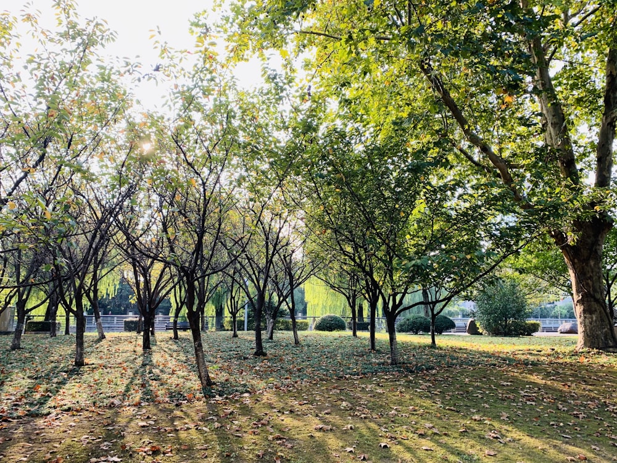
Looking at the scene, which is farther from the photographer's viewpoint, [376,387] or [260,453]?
[376,387]

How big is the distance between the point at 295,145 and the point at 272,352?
6728mm

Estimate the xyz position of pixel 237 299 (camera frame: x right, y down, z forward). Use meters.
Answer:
(-4.19, 4.01, 22.66)

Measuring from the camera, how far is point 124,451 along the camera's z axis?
13.9ft

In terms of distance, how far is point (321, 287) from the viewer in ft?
81.8

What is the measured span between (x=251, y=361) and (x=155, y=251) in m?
4.25

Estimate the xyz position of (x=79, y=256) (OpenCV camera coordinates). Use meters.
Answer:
(-8.21, 0.89, 13.80)

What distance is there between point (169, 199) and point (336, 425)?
5.22 meters

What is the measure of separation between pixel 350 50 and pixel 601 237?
9071 millimetres

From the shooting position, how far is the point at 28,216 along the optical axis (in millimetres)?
4559

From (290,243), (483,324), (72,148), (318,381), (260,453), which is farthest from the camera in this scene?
(483,324)

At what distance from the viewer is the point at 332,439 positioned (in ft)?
15.5

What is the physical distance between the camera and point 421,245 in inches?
307

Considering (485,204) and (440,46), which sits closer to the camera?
(440,46)

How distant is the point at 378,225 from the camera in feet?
28.6

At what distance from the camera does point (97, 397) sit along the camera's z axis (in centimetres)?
645

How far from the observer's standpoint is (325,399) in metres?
6.50

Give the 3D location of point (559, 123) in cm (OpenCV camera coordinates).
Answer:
(654, -281, 1005)

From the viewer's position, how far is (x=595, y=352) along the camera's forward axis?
10.3 m

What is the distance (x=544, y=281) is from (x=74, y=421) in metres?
20.4

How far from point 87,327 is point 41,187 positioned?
25.0 m

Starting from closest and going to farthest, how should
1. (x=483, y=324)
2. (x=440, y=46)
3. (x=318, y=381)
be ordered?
(x=440, y=46)
(x=318, y=381)
(x=483, y=324)

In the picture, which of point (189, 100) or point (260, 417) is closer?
point (260, 417)
